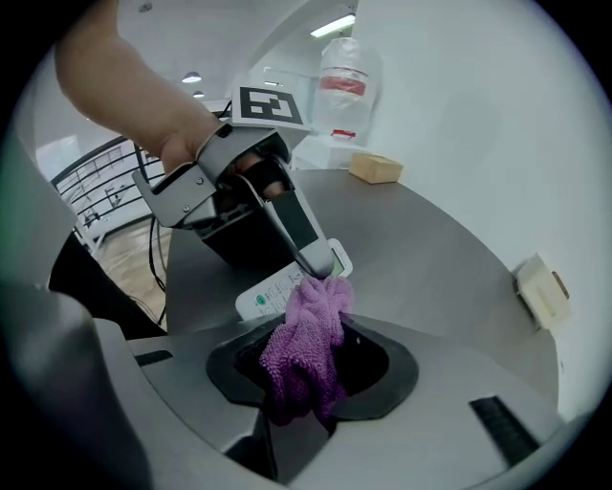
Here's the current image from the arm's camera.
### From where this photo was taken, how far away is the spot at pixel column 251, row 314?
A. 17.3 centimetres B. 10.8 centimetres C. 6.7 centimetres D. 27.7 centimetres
B

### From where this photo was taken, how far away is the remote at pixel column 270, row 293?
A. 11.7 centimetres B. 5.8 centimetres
A

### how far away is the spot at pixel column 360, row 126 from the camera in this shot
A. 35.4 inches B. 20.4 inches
B

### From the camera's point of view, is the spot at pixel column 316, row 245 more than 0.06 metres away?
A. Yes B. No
A

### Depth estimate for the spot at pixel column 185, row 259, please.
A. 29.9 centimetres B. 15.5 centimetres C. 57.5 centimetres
B

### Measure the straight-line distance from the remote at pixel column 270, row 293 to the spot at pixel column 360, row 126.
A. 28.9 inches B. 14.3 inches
A

